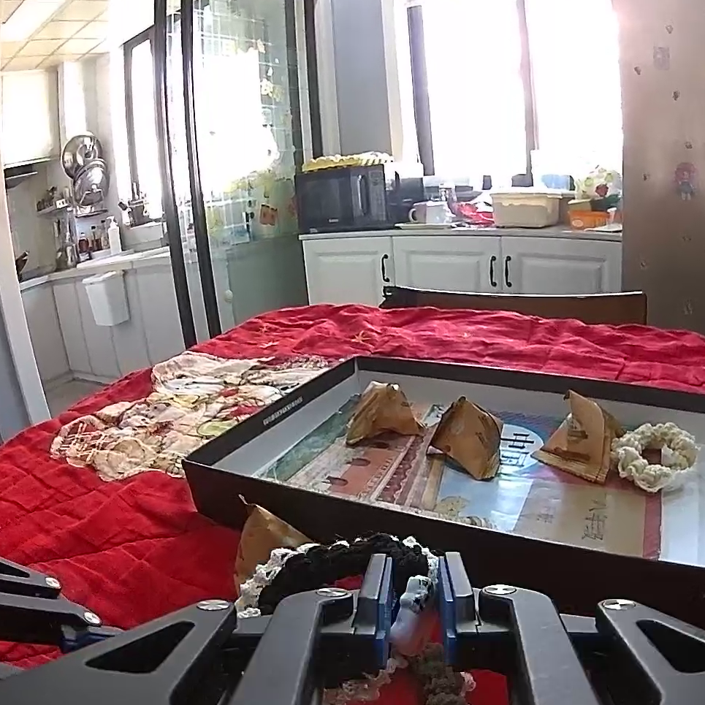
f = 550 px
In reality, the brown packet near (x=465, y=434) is 4.9 cm wide.
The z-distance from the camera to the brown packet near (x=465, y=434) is 35.4 cm.
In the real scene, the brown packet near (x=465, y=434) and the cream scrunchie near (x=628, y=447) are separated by 11.0 cm, point to point.
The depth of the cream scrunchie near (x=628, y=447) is 34.3 cm.
